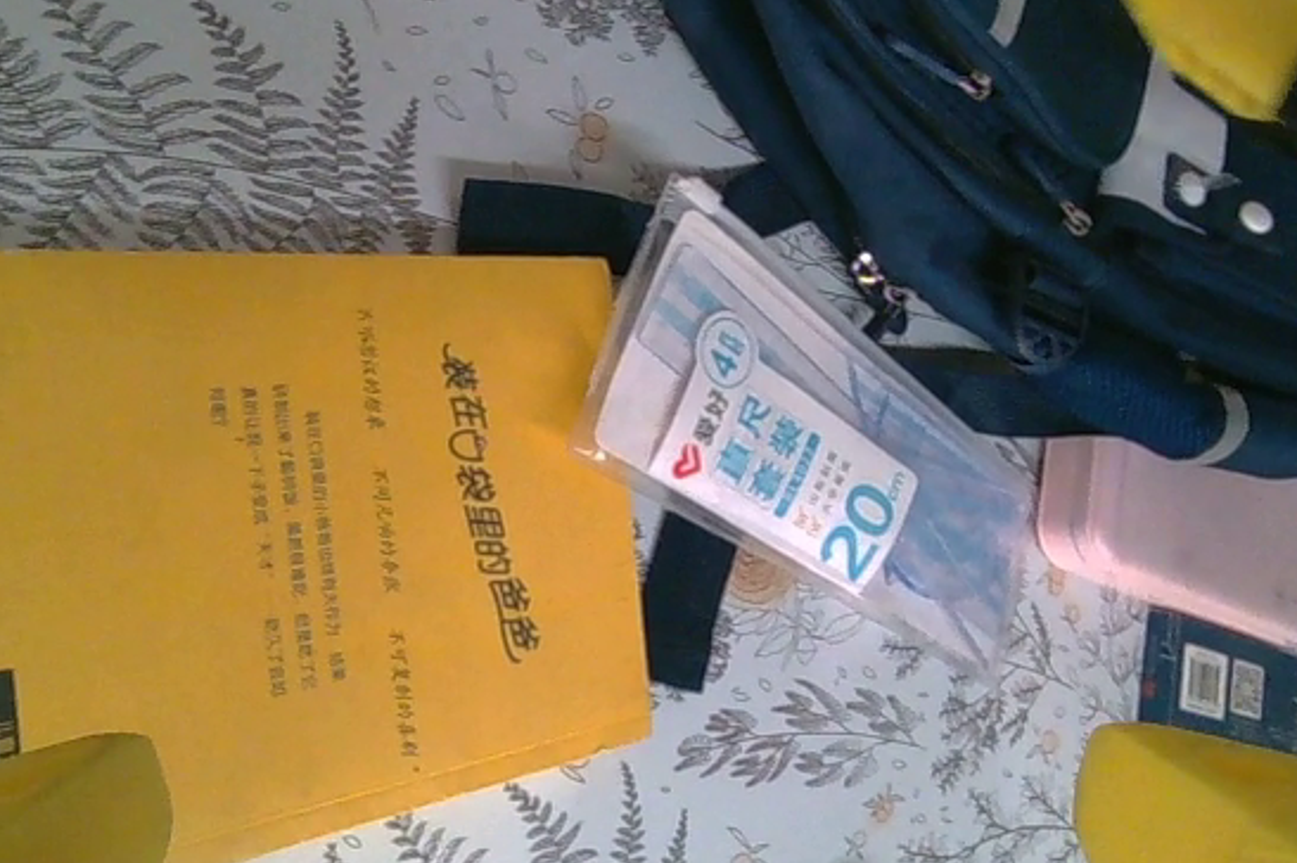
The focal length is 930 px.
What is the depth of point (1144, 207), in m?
0.350
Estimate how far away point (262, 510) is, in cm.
21.9
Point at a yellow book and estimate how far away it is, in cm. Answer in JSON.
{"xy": [252, 513], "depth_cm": 21.8}
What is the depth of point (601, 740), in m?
0.261
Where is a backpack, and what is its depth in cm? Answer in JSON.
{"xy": [911, 29], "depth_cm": 28.9}
